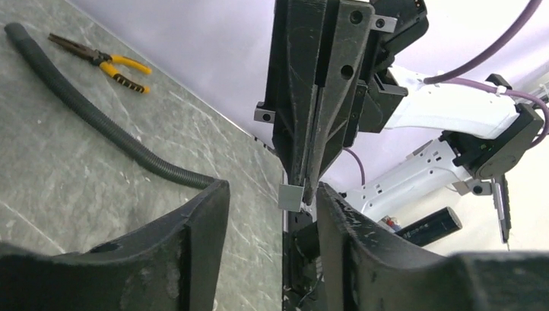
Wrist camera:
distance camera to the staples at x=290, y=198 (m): 0.173
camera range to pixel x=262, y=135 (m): 0.831
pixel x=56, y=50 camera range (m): 0.506
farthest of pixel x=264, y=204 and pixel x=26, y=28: pixel x=264, y=204
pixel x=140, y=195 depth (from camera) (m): 0.471
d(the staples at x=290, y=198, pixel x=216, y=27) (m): 0.578
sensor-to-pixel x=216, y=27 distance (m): 0.662
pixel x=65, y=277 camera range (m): 0.046
